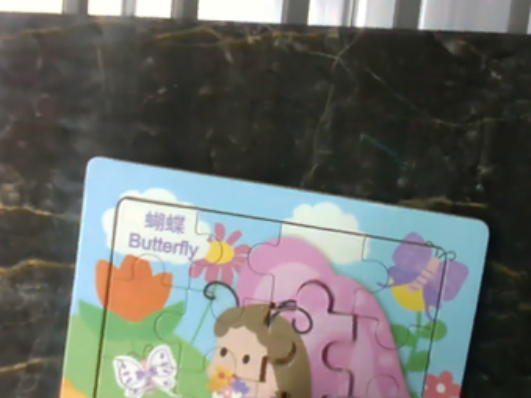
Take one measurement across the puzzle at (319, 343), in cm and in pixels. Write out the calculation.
True size ≈ 14.6 cm
Opposite edges: (73, 314), (465, 361)
Size in pixels = √((465 - 73)² + (361 - 314)²) = 395 px
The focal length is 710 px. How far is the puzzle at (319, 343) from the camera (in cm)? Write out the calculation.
Depth = focal length × true size / size in pixels = 710 × 14.6 / 395 = 26.2 cm
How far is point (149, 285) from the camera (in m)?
0.26
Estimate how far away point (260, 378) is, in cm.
26.4
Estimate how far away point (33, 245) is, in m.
0.27
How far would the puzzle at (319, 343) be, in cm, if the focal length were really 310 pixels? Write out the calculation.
Depth = focal length × true size / size in pixels = 310 × 14.6 / 395 = 11.5 cm
